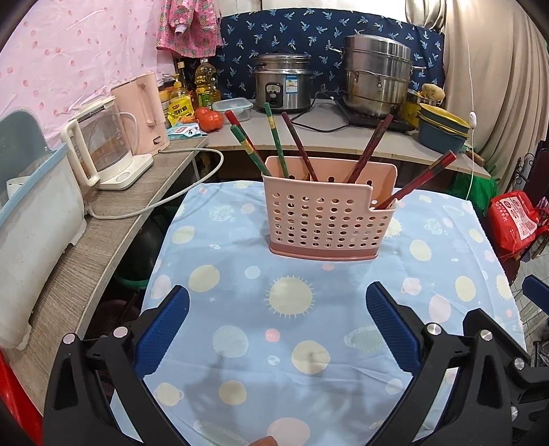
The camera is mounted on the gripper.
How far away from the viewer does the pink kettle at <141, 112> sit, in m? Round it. 0.45 m.
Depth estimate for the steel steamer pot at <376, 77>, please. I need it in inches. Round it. 22 in.
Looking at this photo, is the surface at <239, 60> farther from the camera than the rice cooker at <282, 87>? Yes.
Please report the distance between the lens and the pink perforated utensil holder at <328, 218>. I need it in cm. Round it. 28 cm.
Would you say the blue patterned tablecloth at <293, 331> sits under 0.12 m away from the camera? No.
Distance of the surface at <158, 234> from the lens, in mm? 581 mm.
